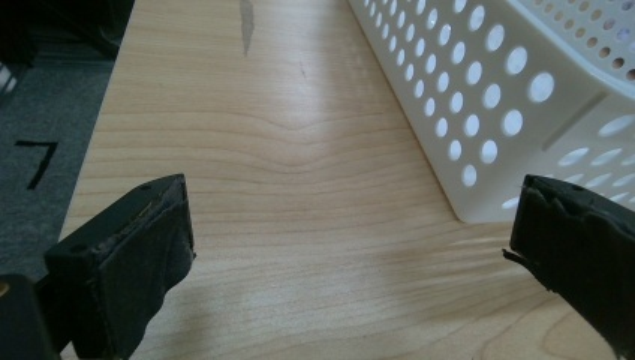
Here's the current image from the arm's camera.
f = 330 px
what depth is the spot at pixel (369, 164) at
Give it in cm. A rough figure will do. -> approximately 16 centimetres
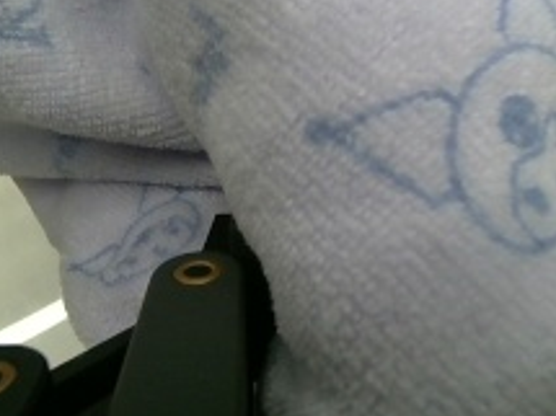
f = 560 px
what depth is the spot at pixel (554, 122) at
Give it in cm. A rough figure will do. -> approximately 6 centimetres
